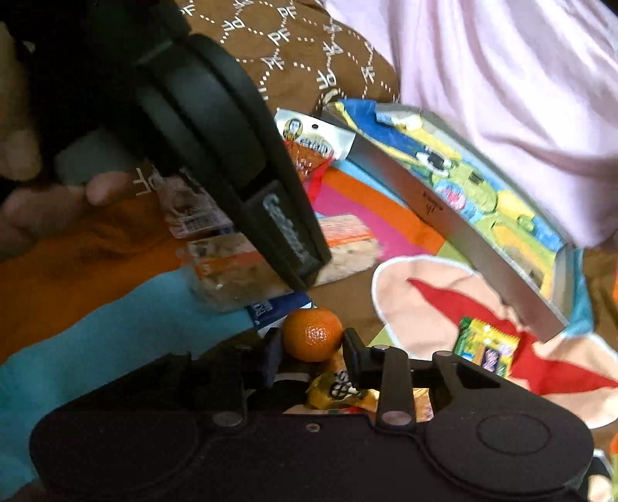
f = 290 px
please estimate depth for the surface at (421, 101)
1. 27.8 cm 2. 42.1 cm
2.
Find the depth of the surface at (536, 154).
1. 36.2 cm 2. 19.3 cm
1.
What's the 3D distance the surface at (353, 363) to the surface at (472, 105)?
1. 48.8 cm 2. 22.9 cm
1.
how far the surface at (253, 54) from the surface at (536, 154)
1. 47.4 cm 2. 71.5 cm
1.
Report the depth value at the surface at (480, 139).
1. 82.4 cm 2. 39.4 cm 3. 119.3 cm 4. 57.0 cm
2.
